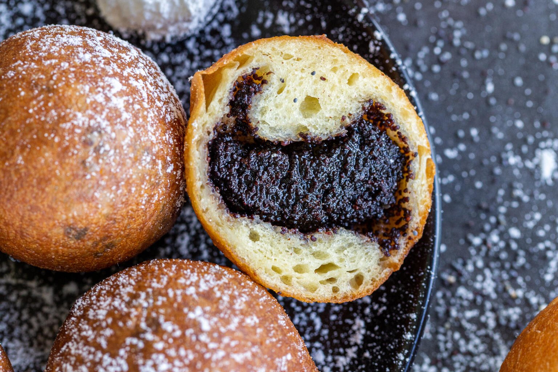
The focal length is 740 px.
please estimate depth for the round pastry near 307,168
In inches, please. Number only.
6.9

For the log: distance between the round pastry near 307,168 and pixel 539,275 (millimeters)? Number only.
88

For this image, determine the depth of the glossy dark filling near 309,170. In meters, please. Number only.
0.174

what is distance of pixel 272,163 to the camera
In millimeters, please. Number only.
174

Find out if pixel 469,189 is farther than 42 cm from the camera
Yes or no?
No.

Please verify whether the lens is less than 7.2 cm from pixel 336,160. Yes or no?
No.

